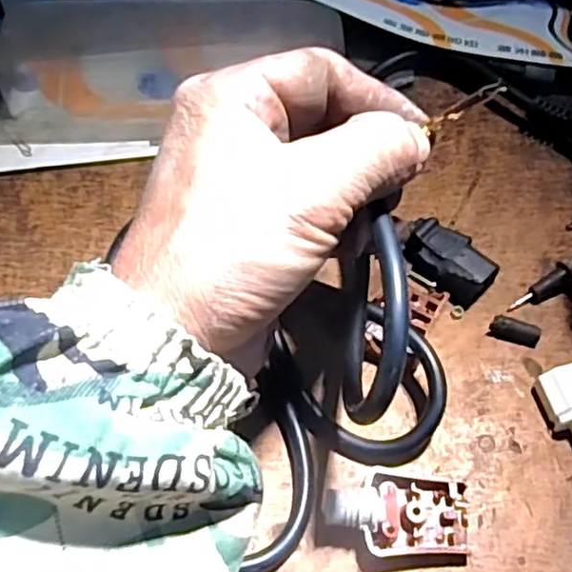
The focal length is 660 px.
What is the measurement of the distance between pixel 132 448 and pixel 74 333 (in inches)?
1.35

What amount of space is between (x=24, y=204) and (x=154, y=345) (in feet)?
0.66

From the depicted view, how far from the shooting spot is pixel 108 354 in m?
0.18

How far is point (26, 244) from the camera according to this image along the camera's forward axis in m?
0.33

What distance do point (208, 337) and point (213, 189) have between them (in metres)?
0.04

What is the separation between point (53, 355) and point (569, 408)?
0.633ft

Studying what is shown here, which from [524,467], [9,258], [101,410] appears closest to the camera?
[101,410]

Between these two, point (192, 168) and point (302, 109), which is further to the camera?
point (302, 109)

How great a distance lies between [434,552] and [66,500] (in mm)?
136

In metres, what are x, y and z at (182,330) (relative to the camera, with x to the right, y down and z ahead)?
(-0.028, 0.012, 0.184)

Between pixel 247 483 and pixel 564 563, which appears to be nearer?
pixel 247 483

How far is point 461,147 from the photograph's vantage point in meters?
0.35

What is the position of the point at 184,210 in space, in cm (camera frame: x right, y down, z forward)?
(-2.9, -2.1, 19.1)

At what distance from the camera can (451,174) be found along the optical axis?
13.45 inches

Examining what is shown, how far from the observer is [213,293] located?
0.607ft

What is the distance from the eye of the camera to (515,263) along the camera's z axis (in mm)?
311

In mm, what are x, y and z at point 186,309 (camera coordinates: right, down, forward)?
(-28, 7, 186)

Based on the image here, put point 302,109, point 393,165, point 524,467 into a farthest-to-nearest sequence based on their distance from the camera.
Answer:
point 524,467 → point 302,109 → point 393,165

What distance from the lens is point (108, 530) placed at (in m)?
0.19

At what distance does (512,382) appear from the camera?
0.911 feet

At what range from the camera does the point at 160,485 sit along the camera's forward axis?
17.5 centimetres

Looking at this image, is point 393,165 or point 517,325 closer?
point 393,165

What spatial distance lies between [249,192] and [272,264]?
22mm
